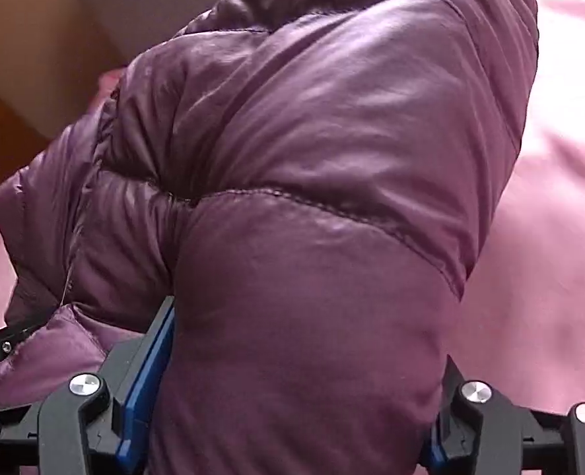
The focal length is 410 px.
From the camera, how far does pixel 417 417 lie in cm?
8.0

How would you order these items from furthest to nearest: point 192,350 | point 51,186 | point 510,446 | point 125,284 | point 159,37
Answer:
point 159,37
point 51,186
point 125,284
point 192,350
point 510,446

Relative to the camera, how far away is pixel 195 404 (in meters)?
0.088

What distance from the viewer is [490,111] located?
106 millimetres

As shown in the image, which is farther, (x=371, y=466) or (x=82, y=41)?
(x=82, y=41)

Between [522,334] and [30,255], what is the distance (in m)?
0.237

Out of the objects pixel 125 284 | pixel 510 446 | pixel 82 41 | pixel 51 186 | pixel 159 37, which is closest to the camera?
pixel 510 446

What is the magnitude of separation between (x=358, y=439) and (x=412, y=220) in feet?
0.162

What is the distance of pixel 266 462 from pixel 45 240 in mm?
156

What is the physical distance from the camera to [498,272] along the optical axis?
0.562 ft

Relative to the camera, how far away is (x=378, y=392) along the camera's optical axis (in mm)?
78

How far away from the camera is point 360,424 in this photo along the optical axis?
0.253 ft

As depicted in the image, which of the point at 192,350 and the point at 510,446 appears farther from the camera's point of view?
the point at 192,350

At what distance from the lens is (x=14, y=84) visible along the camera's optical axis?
4.419ft

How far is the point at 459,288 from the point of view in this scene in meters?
0.098

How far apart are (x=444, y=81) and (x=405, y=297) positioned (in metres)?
0.057

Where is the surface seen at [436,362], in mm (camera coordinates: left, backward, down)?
(-33, -88, 29)

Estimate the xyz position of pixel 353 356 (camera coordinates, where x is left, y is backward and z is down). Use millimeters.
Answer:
(-12, -79, 24)

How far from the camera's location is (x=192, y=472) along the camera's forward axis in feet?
0.271

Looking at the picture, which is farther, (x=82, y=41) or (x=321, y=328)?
(x=82, y=41)

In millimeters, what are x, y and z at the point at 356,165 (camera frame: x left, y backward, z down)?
(-14, -89, -16)

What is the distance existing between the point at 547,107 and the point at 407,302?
0.177 metres

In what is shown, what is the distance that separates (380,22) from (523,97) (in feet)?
0.200
